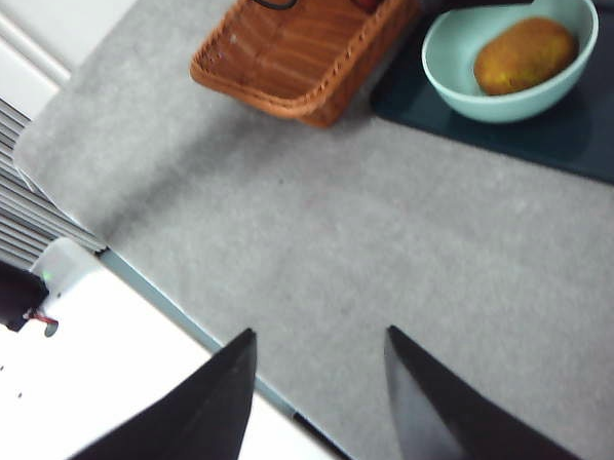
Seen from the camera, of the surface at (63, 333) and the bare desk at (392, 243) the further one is the surface at (63, 333).
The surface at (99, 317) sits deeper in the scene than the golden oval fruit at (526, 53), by 131 millimetres.
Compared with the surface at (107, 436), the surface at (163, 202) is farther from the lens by 431 millimetres.
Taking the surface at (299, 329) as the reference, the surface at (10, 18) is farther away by 823 millimetres.
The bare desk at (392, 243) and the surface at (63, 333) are 346 millimetres apart.
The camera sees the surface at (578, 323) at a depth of 287 millimetres.
